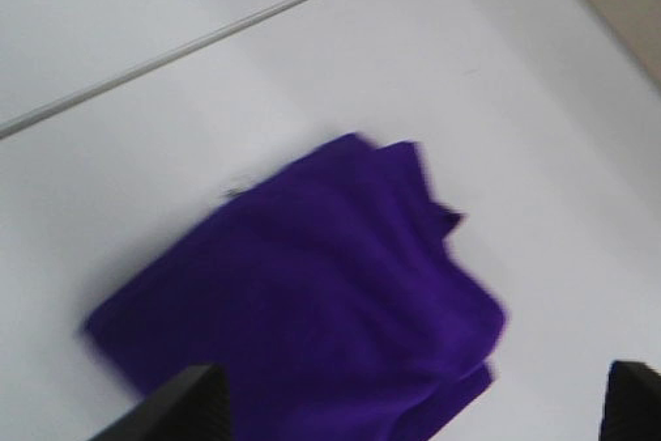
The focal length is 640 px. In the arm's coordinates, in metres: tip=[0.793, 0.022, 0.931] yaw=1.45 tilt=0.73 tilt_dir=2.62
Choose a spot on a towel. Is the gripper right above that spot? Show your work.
Towel: pixel (302, 334)
Going straight down, the gripper lands at: (266, 424)
Offset right in the image ≈ 0.012 m
Offset up in the image ≈ 0.040 m
Image right, in the arm's axes = (cos(yaw), sin(yaw)) = (cos(1.45), sin(1.45)) = (0.121, 0.993)
Image up, in the arm's axes = (-sin(yaw), cos(yaw)) = (-0.993, 0.121)
Move = offset right × image right + offset up × image up = 0.012 × (0.121, 0.993) + 0.040 × (-0.993, 0.121) = (-0.038, 0.017) m
Goal = tip + move = (0.793, 0.022) + (-0.038, 0.017) = (0.755, 0.039) m
Length of the move = √((-0.038)² + 0.017²) = 0.042 m
Lined up (within 0.02 m)? 0.042 ≥ 0.02, so no
